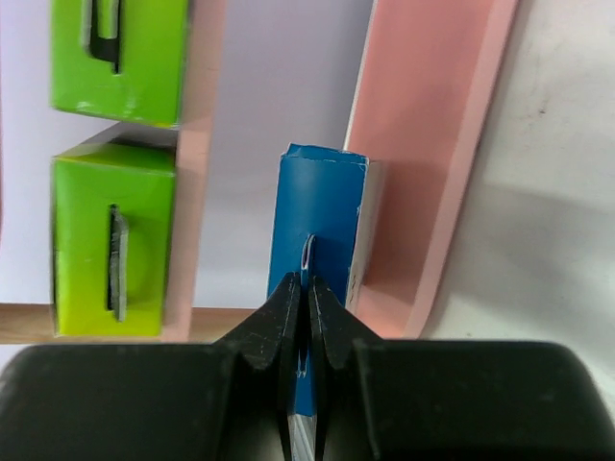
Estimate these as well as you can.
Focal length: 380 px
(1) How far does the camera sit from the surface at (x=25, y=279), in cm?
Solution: 48.2 cm.
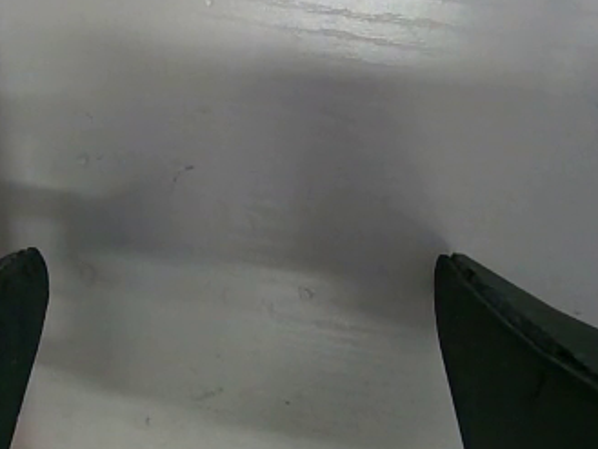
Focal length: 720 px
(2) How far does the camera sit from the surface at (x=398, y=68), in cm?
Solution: 13.9 cm.
